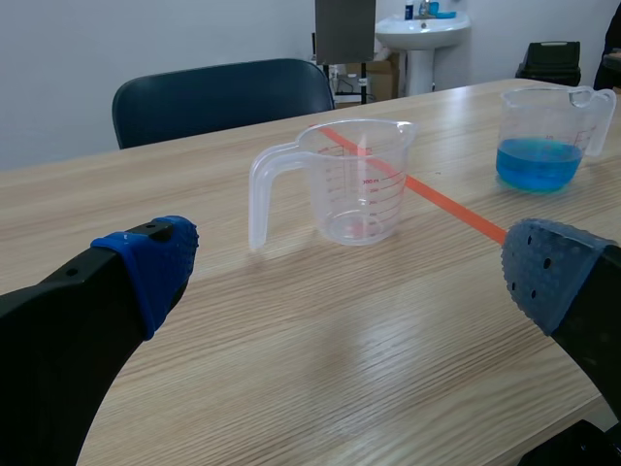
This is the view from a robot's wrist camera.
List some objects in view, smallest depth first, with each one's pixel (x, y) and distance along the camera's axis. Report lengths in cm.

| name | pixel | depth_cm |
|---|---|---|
| clear plastic measuring cup | [356, 174] | 27.3 |
| orange tape strip | [497, 234] | 32.9 |
| clear plastic measuring cup | [546, 131] | 35.4 |
| dark blue chair | [147, 110] | 69.2 |
| white pedestal sink | [419, 39] | 209.0 |
| black toolbox | [552, 62] | 209.1 |
| cardboard box | [383, 76] | 243.4 |

